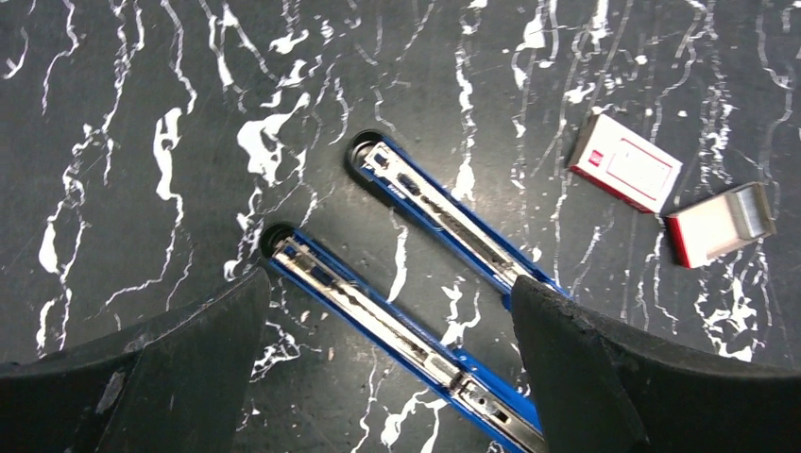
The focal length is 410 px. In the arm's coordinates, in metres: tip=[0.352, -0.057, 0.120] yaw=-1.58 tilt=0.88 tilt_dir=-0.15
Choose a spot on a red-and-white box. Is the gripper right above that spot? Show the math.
Red-and-white box: at (616, 159)
Spot straight below the gripper: (360, 256)
Error right in the image ≈ 0.166 m
Error up in the image ≈ 0.063 m
Image right, in the arm's axes = (cos(yaw), sin(yaw)) = (cos(-1.58), sin(-1.58)) = (-0.009, -1.000)
Image up, in the arm's axes = (-sin(yaw), cos(yaw)) = (1.000, -0.009)
Move = error right · image right + error up · image up = 0.166 · (-0.009, -1.000) + 0.063 · (1.000, -0.009) = (0.062, -0.167) m
New position = tip + move = (0.352, -0.057) + (0.062, -0.167) = (0.414, -0.224) m
Distance to move = √(0.062² + (-0.167)²) = 0.178 m
Lined up (within 0.02 m)? 0.178 ≥ 0.02, so no
